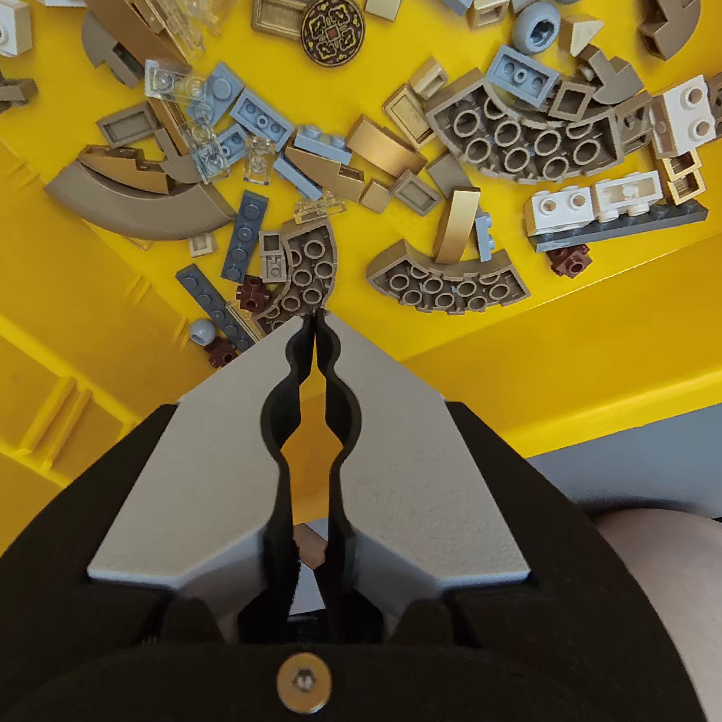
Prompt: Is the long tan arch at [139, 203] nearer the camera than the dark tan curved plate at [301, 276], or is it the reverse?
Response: The long tan arch is the nearer one.

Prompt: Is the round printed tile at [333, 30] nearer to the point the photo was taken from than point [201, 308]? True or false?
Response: true

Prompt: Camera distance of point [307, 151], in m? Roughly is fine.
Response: Roughly 0.13 meters from the viewpoint.

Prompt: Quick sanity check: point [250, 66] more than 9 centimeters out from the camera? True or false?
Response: true

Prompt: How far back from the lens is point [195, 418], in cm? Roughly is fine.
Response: Around 9 centimeters.

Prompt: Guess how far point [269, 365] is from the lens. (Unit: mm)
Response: That's 106 millimeters.

